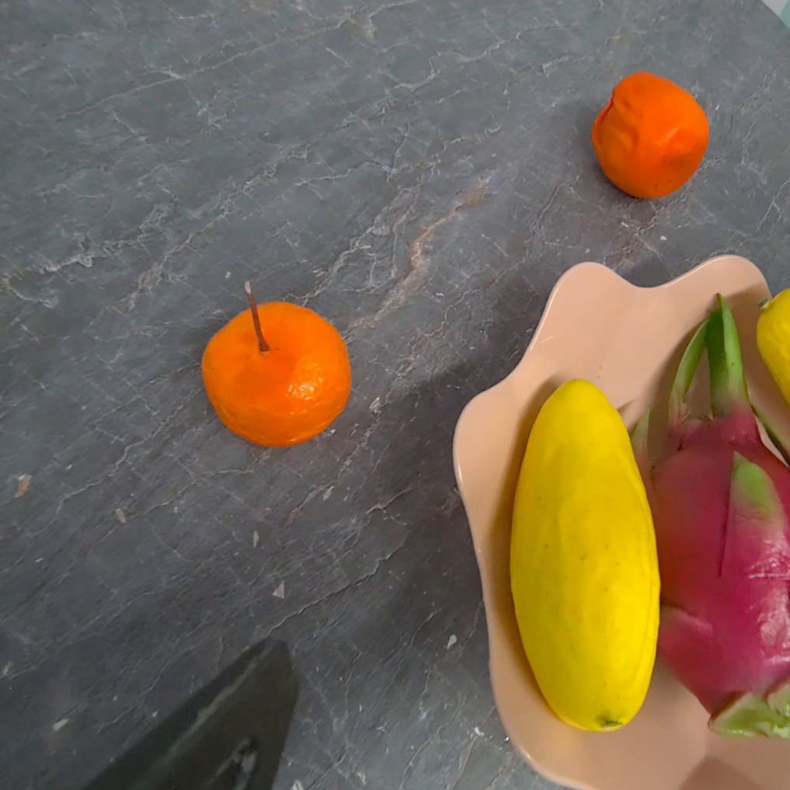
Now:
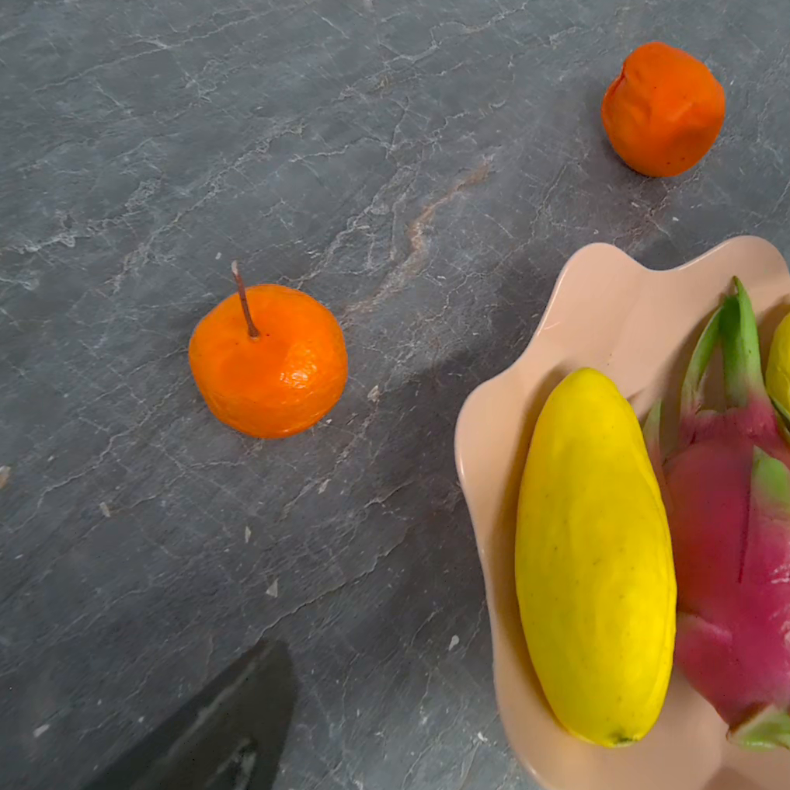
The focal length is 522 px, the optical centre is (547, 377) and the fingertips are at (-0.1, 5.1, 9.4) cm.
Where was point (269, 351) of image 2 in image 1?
[278, 365]
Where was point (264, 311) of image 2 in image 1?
[274, 327]
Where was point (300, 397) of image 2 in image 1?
[306, 408]
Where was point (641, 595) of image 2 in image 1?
[625, 588]
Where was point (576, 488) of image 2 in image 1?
[566, 490]
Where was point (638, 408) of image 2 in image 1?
[628, 417]
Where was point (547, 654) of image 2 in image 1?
[539, 644]
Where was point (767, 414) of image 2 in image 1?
[748, 423]
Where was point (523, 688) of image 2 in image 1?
[518, 679]
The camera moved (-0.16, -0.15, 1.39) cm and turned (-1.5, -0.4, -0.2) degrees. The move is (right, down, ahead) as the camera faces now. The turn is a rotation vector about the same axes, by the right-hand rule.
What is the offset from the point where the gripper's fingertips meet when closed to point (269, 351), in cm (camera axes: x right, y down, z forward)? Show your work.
Match in image 1: (278, 365)
Lens distortion: small
With the camera's turn undone = (278, 365) rotated by (1.5, 0.4, 0.2) degrees = (282, 350)
Parallax in x = 282 - 269 = 13 px
Pixels from centre = 282 - 547 = -265 px
Depth = (focal length × move right - pixels from centre × move ahead) / parallax = (522 × (-0.16) - (-265) × 1.39) / 13 = (-83.52 - (-368.35)) / 13 = 284.83 / 13 = 21.9 cm
Right of the camera = (x - centre x) × depth / focal length = (269 - 547) × 21.9 / 522 = -11.7 cm
Down from the camera = (y - centre y) × depth / focal length = (351 - 377) × 21.9 / 522 = -1.1 cm
From the fingertips = (right, down, depth) - fingertips = (-11.7, -1.1, 21.9) - (-0.1, 5.1, 9.4) = (-11.6, -6.2, 12.5) cm
Between the fingers? no
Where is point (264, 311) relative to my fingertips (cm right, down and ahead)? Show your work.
Match in image 1: (274, 327)
Lens distortion: small
With the camera's turn undone = (274, 327) rotated by (1.5, 0.4, 0.2) degrees = (278, 312)
Parallax in x = 278 - 264 = 14 px
Pixels from centre = 278 - 547 = -269 px
Depth = (focal length × move right - pixels from centre × move ahead) / parallax = (522 × (-0.16) - (-269) × 1.39) / 14 = (-83.52 - (-373.91)) / 14 = 290.39 / 14 = 20.7 cm
Right of the camera = (x - centre x) × depth / focal length = (264 - 547) × 20.7 / 522 = -11.2 cm
Down from the camera = (y - centre y) × depth / focal length = (311 - 377) × 20.7 / 522 = -2.6 cm
From the fingertips = (right, down, depth) - fingertips = (-11.2, -2.6, 20.7) - (-0.1, 5.1, 9.4) = (-11.1, -7.7, 11.3) cm
Between the fingers? no
